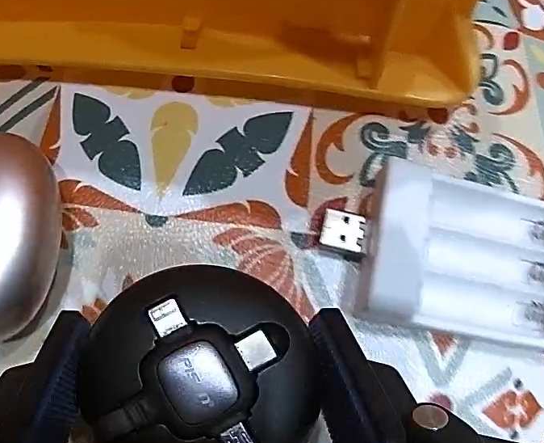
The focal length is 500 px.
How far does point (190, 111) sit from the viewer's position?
0.165 m

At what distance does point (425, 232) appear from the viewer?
0.138 m

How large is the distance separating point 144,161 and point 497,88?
0.450 ft

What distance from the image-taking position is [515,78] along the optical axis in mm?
181

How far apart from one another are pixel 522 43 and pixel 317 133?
109 millimetres

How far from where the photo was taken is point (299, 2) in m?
0.141

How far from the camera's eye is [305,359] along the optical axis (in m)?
0.104

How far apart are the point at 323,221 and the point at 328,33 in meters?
0.061

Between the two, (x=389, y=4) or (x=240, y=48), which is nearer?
(x=389, y=4)

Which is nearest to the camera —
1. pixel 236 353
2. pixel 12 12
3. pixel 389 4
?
pixel 236 353

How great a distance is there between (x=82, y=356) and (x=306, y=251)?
0.075 m

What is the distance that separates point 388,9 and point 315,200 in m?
0.062

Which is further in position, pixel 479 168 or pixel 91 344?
pixel 479 168

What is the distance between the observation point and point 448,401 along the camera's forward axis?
0.138 meters

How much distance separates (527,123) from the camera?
0.571 ft

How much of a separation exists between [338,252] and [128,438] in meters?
0.083

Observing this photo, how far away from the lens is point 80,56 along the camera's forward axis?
0.496 ft

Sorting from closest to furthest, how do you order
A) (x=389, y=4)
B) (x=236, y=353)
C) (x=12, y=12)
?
(x=236, y=353) < (x=389, y=4) < (x=12, y=12)

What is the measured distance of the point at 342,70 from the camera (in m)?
0.154

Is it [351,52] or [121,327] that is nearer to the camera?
[121,327]

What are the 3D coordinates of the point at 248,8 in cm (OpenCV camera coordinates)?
(-0.6, -6.7, 14.6)

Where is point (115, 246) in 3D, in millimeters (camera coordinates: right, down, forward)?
(-47, 8, 147)

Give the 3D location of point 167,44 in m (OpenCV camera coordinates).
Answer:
(-0.033, -0.058, 0.154)
